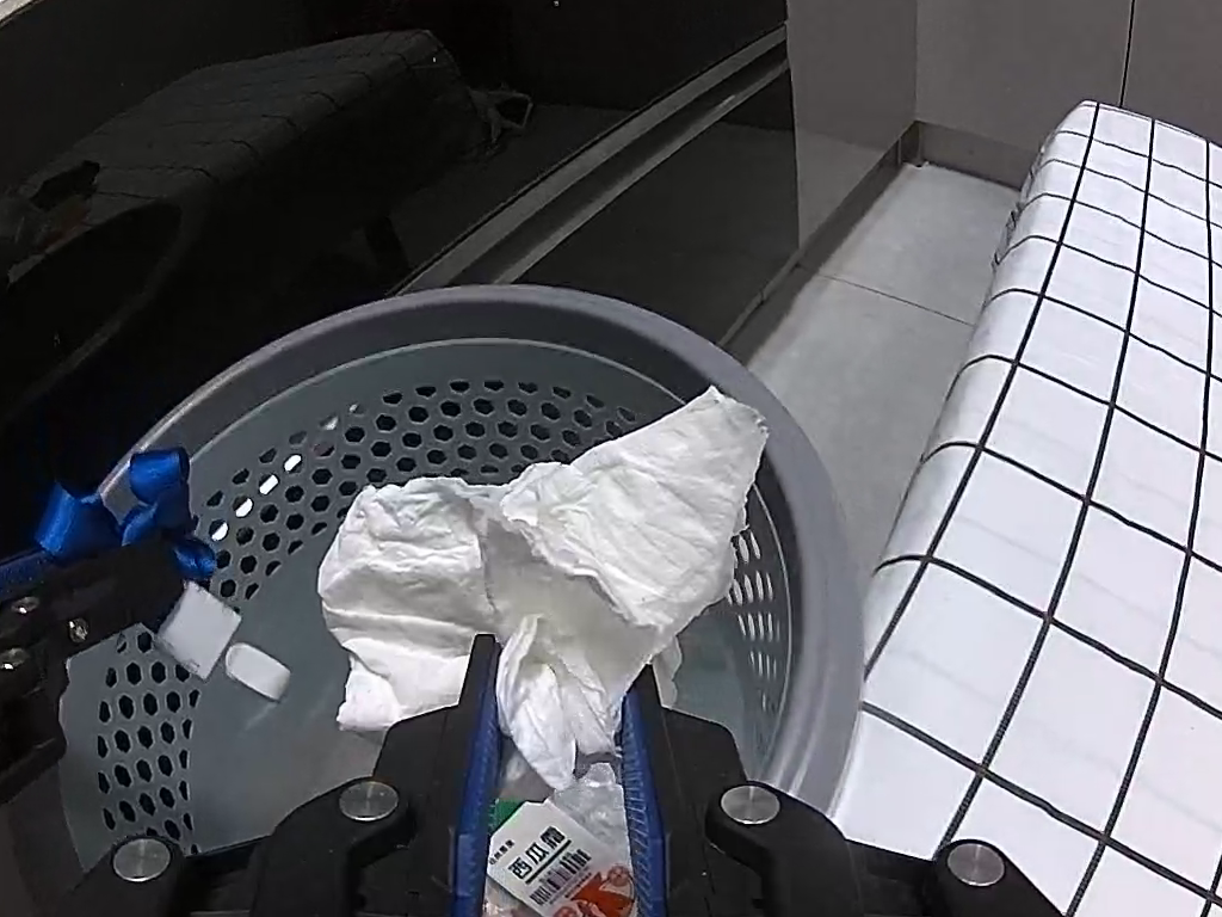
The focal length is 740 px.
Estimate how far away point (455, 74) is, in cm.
37.1
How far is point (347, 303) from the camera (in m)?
0.392
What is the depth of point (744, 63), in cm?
58.7
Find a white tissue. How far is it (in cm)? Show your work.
Pixel: (592, 561)
Edge pixels: (523, 474), (604, 752)
Size in pixels = √((604 − 523)² + (752 − 474)²) = 290 px
True size ≈ 5.1 cm
Depth = focal length × true size ÷ size in pixels = 740 × 5.1 ÷ 290 = 13.0 cm
